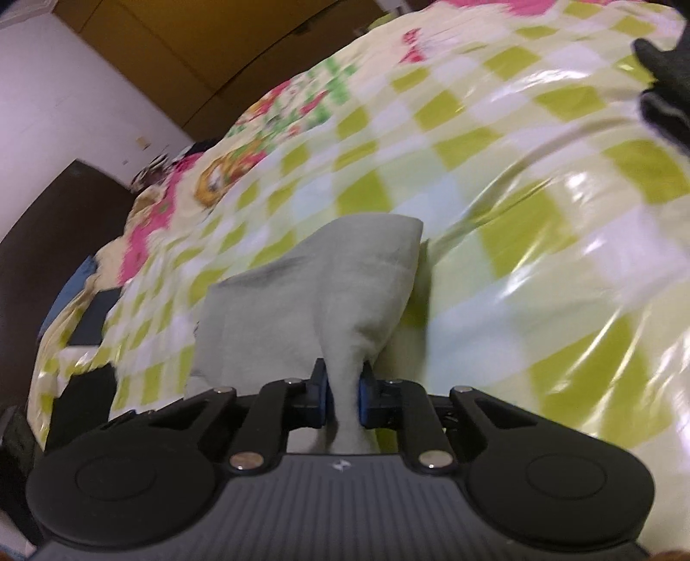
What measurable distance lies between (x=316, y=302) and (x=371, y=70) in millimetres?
533

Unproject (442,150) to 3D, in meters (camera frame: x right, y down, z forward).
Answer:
(0.088, -0.122, 0.252)

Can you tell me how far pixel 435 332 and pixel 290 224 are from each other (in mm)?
228

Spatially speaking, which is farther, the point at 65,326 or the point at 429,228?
the point at 65,326

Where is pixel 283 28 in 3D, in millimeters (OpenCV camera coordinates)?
(-364, -1677, 1527)

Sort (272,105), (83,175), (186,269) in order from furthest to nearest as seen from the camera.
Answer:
1. (83,175)
2. (272,105)
3. (186,269)

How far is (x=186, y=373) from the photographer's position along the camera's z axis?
312 millimetres

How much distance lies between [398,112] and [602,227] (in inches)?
12.19

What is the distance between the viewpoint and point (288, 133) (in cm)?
53.6

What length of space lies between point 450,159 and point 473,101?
112mm

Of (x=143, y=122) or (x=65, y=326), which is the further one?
(x=143, y=122)

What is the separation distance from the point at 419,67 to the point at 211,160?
0.77 meters

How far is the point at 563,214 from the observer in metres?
0.15

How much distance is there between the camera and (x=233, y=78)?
5.802ft

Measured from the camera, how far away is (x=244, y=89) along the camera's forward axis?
1.84m

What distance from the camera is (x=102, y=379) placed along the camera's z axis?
1.516 feet

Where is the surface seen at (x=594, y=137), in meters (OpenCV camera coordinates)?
(0.184, -0.111, 0.158)

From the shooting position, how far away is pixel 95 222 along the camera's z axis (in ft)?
3.67

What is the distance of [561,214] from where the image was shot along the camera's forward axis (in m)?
0.16

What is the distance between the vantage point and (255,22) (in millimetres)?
1469

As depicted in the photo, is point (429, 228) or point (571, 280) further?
point (429, 228)

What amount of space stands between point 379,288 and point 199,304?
28.1 cm

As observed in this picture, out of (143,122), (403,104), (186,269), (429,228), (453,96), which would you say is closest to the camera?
(429,228)
